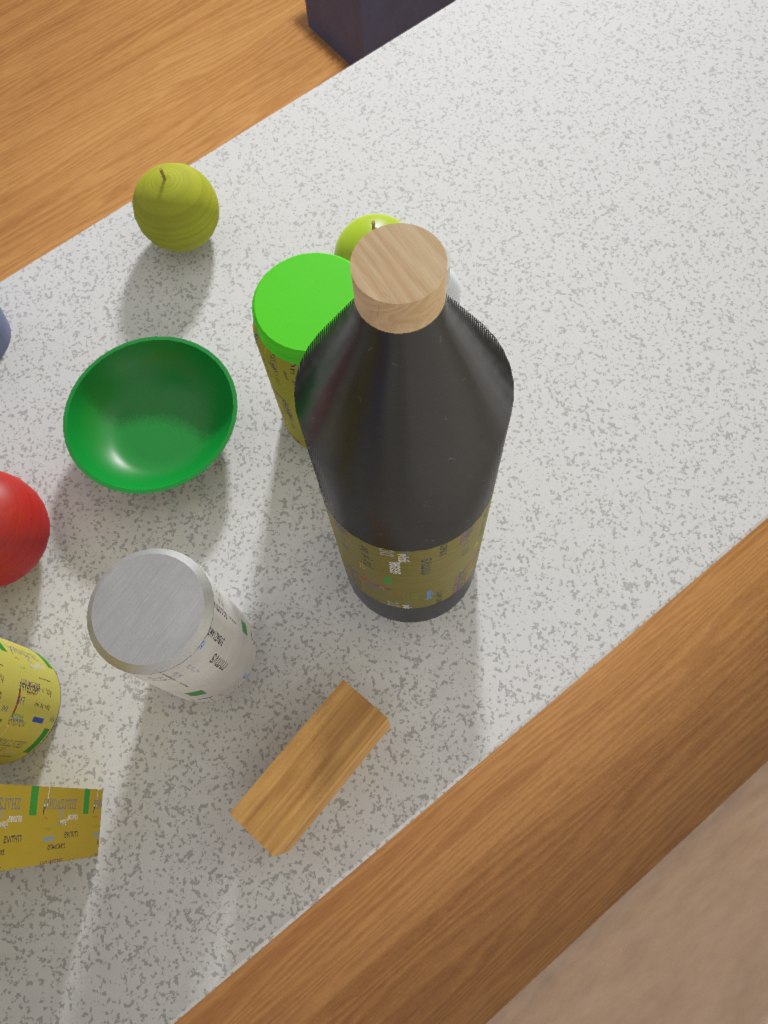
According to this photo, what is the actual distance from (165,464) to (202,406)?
51 mm

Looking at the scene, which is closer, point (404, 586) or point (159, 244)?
point (404, 586)

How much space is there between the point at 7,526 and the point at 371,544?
0.830ft

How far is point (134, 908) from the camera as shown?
0.469m

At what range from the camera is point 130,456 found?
1.861ft

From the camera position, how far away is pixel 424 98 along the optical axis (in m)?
0.677

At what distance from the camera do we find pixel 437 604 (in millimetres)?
488

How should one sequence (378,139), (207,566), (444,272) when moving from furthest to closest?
(378,139), (207,566), (444,272)

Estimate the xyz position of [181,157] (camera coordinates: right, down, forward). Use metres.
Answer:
(-0.414, -0.724, 1.628)

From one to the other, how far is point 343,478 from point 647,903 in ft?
3.085

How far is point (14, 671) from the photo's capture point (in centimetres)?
45.4

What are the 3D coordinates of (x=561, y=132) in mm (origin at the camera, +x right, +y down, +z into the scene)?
(146, -313, 658)

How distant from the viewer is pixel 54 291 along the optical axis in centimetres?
62.4

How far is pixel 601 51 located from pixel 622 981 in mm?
915

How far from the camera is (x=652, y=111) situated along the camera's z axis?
26.04 inches

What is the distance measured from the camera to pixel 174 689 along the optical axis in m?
0.450

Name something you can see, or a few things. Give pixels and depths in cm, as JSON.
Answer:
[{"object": "can", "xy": [171, 626], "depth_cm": 40.2}, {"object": "bowl", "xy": [150, 415], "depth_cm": 57.8}]

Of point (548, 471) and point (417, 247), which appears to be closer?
point (417, 247)
